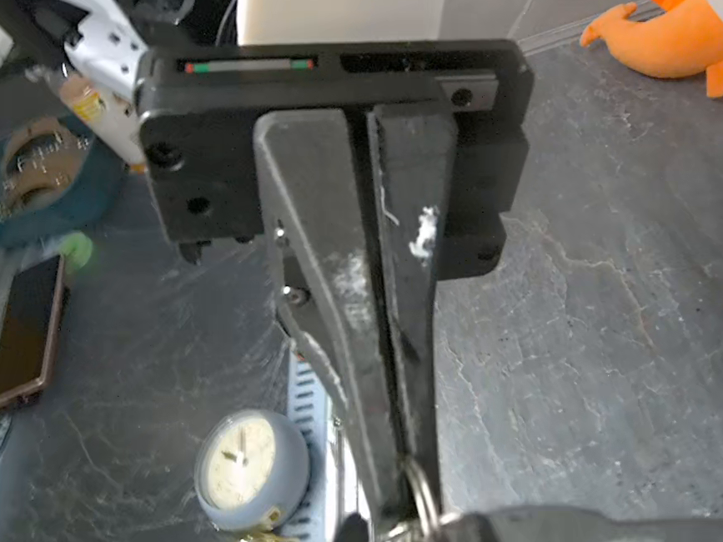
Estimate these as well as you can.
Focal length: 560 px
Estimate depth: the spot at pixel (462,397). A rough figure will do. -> 471mm
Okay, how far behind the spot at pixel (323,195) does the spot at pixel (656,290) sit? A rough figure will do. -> 328mm
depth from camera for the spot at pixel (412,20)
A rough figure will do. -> 133mm
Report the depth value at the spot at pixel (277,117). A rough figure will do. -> 120mm
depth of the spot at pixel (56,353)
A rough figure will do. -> 680mm
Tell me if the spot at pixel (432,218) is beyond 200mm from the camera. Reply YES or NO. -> NO
